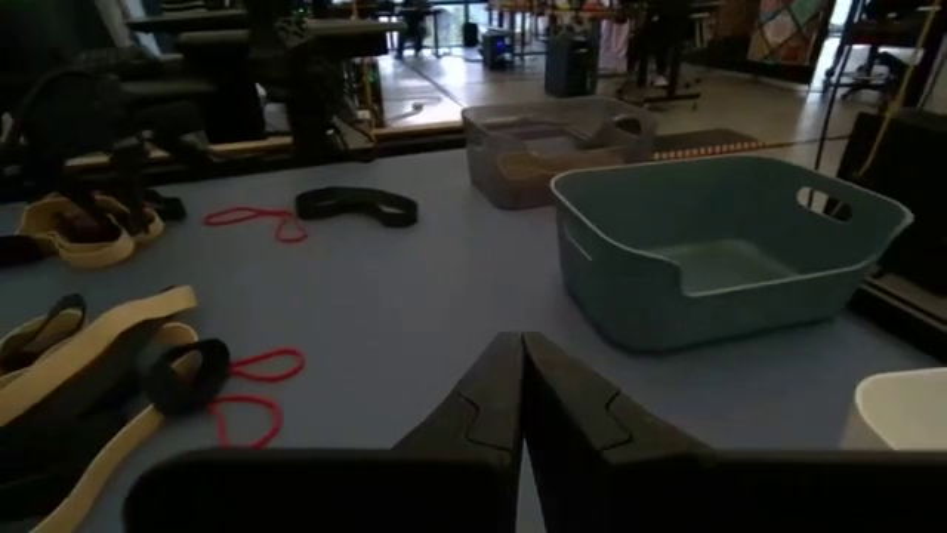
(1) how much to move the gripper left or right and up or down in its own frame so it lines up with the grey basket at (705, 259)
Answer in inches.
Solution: right 7.0 in and down 3.1 in
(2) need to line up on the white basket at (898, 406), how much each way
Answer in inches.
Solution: right 5.5 in and down 2.0 in
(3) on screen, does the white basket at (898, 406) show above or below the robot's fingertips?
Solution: below
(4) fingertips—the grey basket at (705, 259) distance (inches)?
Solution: about 13.5 in
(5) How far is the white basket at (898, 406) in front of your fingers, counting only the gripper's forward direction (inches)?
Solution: about 1.9 in
